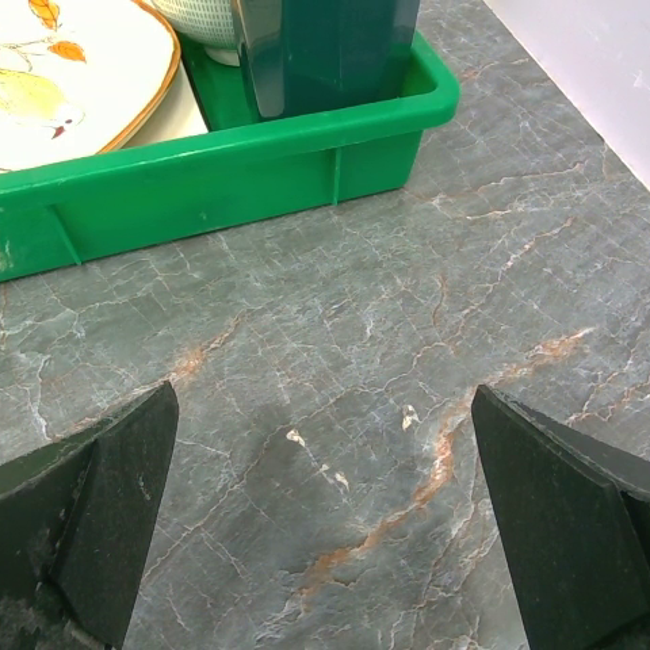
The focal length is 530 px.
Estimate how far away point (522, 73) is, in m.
0.35
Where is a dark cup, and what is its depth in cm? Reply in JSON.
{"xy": [314, 54], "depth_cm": 21.8}
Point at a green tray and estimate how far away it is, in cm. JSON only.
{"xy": [16, 224], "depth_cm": 21.3}
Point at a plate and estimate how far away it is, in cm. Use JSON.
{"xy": [16, 84], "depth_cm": 28.5}
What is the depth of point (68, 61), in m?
0.30
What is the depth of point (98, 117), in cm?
27.1
